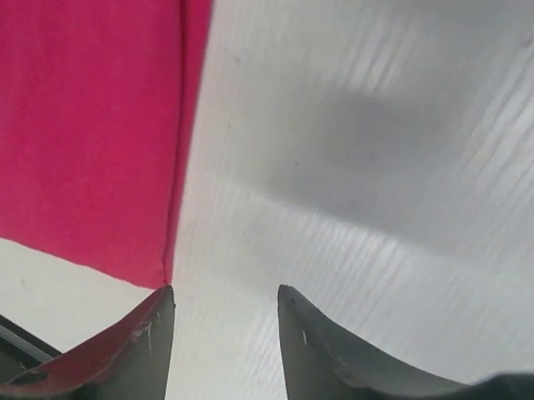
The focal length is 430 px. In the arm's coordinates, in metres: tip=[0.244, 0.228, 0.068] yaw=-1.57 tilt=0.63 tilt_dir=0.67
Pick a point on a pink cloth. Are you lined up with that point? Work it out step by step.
Pink cloth: pixel (37, 97)
Spot straight below the gripper: (276, 240)
Offset right in the picture ≈ -0.115 m
Offset up in the picture ≈ 0.061 m
Picture right, in the arm's axes = (cos(yaw), sin(yaw)) = (cos(-1.57), sin(-1.57)) = (0.001, -1.000)
Picture up, in the arm's axes = (-sin(yaw), cos(yaw)) = (1.000, 0.001)
Move = offset right × picture right + offset up × picture up = -0.115 × (0.001, -1.000) + 0.061 × (1.000, 0.001) = (0.061, 0.115) m
Target = tip + move = (0.244, 0.228) + (0.061, 0.115) = (0.305, 0.343) m
Length of the move = √(0.061² + 0.115²) = 0.130 m
Lined up (within 0.02 m)? 0.130 ≥ 0.02, so no
